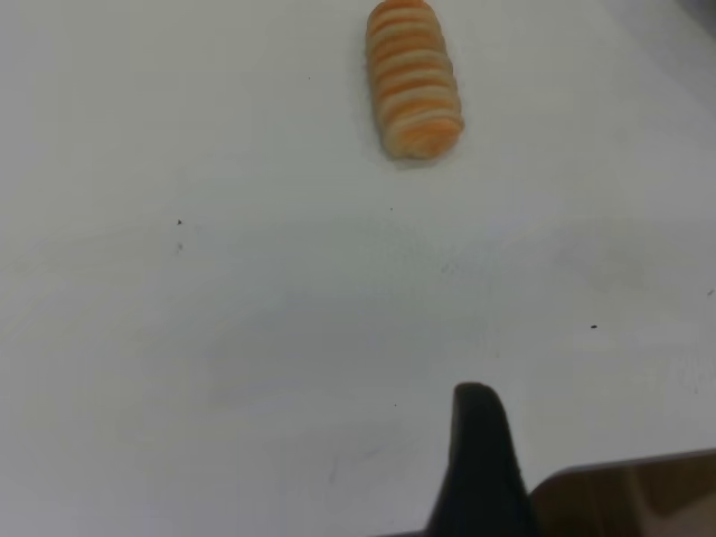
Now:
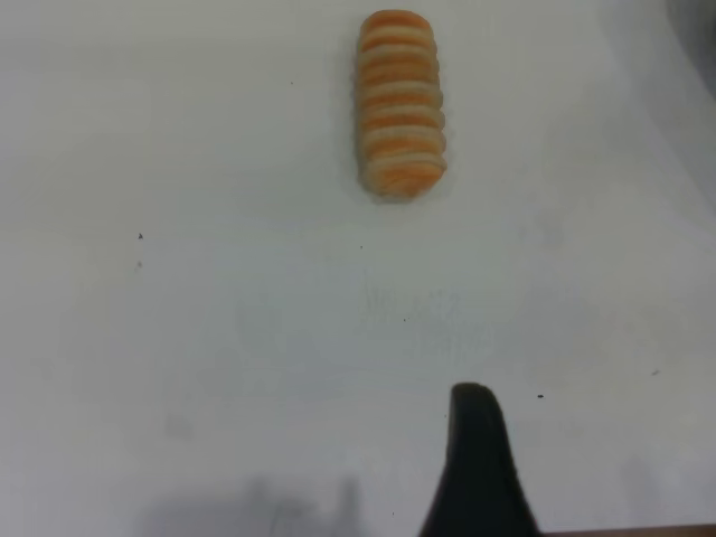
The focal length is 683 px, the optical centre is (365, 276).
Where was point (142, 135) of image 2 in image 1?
[175, 136]
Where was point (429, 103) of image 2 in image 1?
[439, 68]
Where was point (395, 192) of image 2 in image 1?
[417, 153]
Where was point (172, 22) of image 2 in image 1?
[196, 41]
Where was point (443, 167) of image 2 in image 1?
[461, 123]
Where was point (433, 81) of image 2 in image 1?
[441, 51]
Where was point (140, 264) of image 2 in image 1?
[181, 245]
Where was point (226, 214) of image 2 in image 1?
[258, 194]
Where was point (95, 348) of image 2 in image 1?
[143, 324]
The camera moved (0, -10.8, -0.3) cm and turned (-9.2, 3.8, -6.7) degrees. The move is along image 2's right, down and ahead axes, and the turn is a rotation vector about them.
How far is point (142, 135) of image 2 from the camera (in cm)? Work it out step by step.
In image 1: (175, 136)
Lens distortion: small
Without the rotation = (175, 136) rotated by (9.2, -3.8, 6.7) degrees = (140, -13)
Parallax in y = -13 - 135 = -148 px
Pixels from centre = -13 - 276 = -289 px
Depth = (focal length * move down - pixels from centre * move ahead) / parallax = (683 * (-10.8) - (-289) * (-0.3)) / (-148) = (-7376.4 - 86.7) / (-148) = -7463.1 / (-148) = 50.4 cm
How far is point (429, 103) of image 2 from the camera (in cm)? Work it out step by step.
In image 1: (439, 68)
Lens distortion: small
Without the rotation = (439, 68) rotated by (9.2, -3.8, 6.7) degrees = (428, -49)
Parallax in y = -49 - 103 = -152 px
Pixels from centre = -49 - 276 = -325 px
Depth = (focal length * move down - pixels from centre * move ahead) / parallax = (683 * (-10.8) - (-325) * (-0.3)) / (-152) = (-7376.4 - 97.5) / (-152) = -7473.9 / (-152) = 49.2 cm
